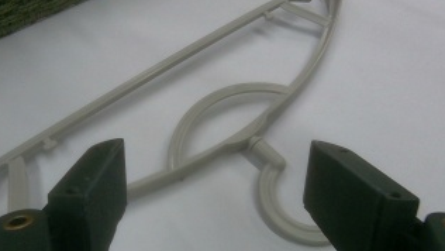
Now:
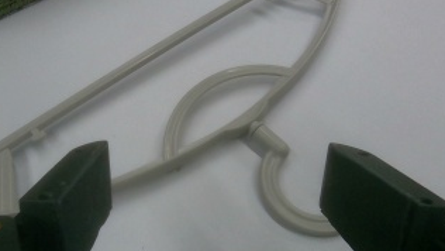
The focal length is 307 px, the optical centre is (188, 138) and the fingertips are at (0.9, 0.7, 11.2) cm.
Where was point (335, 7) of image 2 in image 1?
[332, 29]
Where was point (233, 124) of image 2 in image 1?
[234, 138]
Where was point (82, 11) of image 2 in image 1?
[92, 27]
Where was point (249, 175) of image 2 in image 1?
[248, 187]
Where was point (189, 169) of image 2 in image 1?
[192, 179]
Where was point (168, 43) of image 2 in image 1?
[174, 59]
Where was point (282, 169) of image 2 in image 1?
[279, 182]
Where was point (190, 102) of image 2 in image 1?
[194, 116]
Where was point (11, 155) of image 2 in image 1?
[24, 163]
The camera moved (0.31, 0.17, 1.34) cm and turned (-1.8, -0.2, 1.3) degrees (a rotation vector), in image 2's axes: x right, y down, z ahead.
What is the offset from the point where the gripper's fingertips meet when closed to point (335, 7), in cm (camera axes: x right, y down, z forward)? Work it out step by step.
Match in image 1: (332, 29)
Lens distortion: small
With the camera's turn undone = (332, 29) rotated by (1.8, 0.2, -1.3) degrees = (332, 15)
Shift in y = 15 − 7 = 8 px, too small to triangulate
Depth ≈ 27.1 cm
Right of the camera = (x − centre x) × depth / focal length = (335 − 188) × 27.1 / 307 = 13.0 cm
Down from the camera = (y − centre y) × depth / focal length = (7 − 138) × 27.1 / 307 = -11.6 cm
Offset = (right, down, depth) − fingertips = (13.0, -11.6, 27.1) − (0.9, 0.7, 11.2) = (12.1, -12.3, 15.9) cm
If I closed now, would that point be between the fingertips? no
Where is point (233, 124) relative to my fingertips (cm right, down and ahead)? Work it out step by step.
Match in image 1: (234, 138)
Lens distortion: small
With the camera's turn undone = (234, 138) rotated by (1.8, 0.2, -1.3) degrees = (235, 127)
Shift in y = 127 − 124 = 3 px, too small to triangulate
Depth ≈ 20.7 cm
Right of the camera = (x − centre x) × depth / focal length = (233 − 188) × 20.7 / 307 = 3.0 cm
Down from the camera = (y − centre y) × depth / focal length = (124 − 138) × 20.7 / 307 = -0.9 cm
Offset = (right, down, depth) − fingertips = (3.0, -0.9, 20.7) − (0.9, 0.7, 11.2) = (2.1, -1.6, 9.5) cm
If I closed now, would that point be between the fingertips? no
